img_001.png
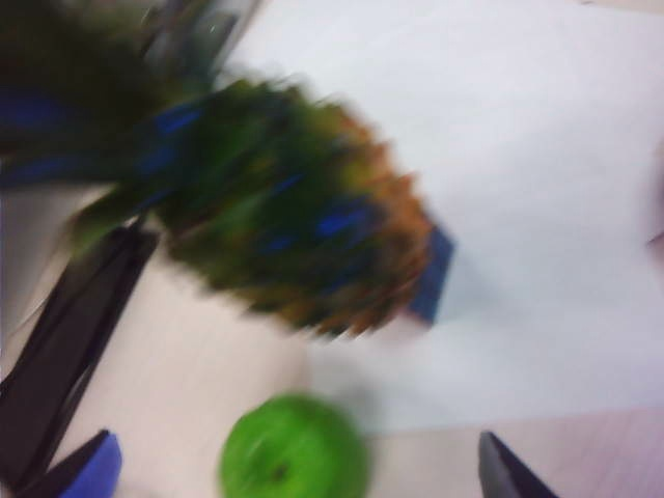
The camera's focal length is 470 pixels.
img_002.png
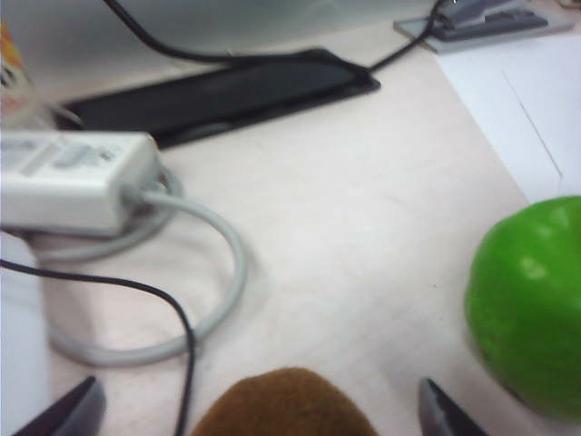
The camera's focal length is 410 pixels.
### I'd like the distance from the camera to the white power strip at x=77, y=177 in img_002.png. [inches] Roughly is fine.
about 8 in

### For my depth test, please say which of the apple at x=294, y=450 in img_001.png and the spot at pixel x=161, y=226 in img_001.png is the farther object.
the apple at x=294, y=450 in img_001.png

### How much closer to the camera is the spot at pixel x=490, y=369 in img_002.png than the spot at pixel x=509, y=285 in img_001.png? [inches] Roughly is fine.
5 in

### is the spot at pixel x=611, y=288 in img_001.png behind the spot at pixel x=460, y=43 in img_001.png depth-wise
no

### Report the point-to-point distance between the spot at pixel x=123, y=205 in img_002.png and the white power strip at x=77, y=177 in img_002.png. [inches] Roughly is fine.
about 1 in

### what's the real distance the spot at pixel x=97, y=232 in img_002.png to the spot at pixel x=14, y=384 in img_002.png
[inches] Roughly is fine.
about 3 in

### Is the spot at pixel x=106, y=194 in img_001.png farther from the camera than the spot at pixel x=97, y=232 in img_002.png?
no

